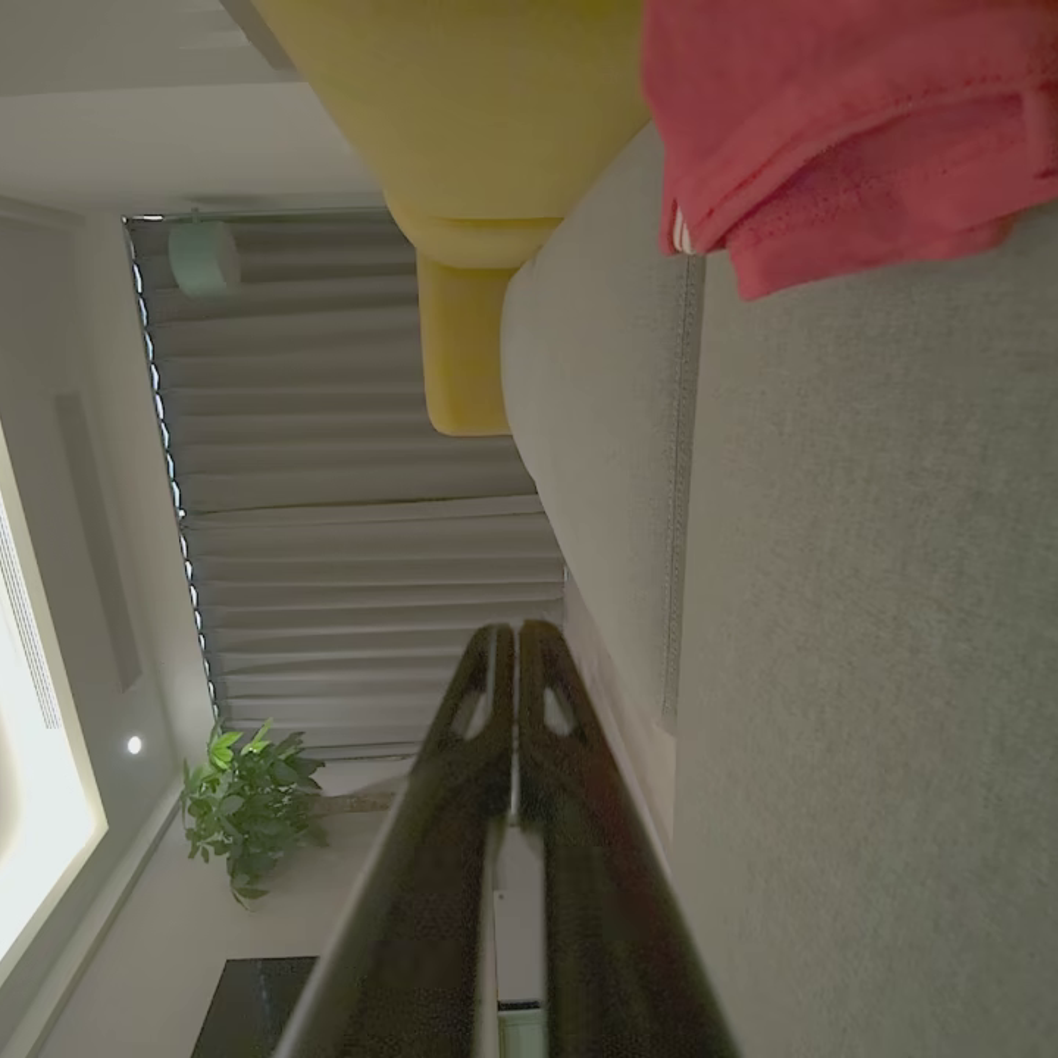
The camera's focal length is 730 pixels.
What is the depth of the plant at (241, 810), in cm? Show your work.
Physical size: about 69.3 cm
Edges: (190, 853), (305, 757)
Apparent size = sqrt((305 - 190)^2 + (853 - 757)^2) = 150 px
Depth = focal length * physical size / apparent size = 730 * 69.3 / 150 = 337.3 cm
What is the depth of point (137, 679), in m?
3.76
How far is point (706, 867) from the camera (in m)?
0.36
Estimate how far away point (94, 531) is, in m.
3.42
